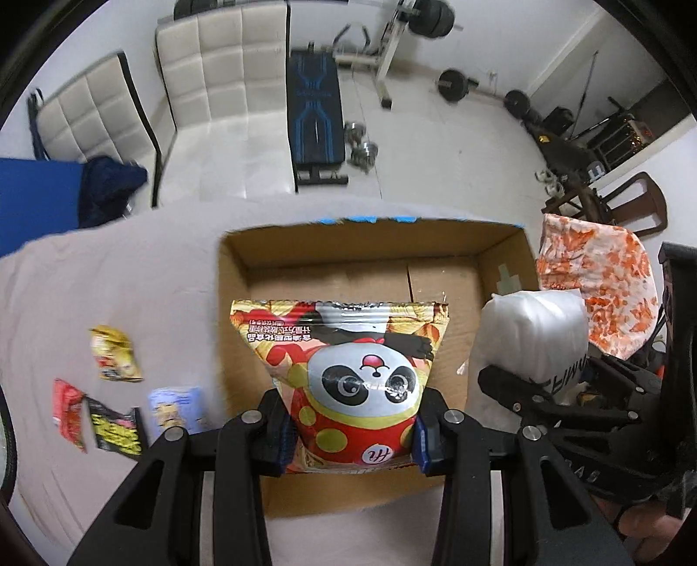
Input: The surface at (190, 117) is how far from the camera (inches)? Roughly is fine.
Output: 24 inches
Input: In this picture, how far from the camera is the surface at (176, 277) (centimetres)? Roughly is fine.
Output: 29 centimetres
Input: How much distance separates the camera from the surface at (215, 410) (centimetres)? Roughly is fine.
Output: 27 centimetres
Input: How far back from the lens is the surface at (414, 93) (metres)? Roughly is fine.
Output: 1.48 metres
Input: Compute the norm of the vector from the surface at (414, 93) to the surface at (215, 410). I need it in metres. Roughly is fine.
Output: 2.09 metres
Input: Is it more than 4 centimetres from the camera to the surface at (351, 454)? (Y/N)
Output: Y
